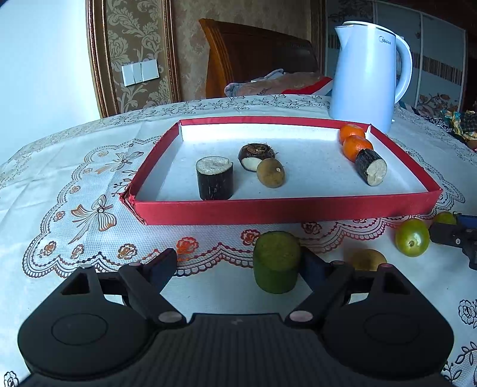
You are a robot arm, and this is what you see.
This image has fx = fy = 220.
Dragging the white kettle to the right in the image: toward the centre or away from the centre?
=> away from the centre
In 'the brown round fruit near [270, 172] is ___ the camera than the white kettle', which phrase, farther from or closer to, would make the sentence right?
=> closer to
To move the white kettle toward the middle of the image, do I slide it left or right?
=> left
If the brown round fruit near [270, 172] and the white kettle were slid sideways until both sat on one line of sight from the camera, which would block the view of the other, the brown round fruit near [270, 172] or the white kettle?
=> the brown round fruit
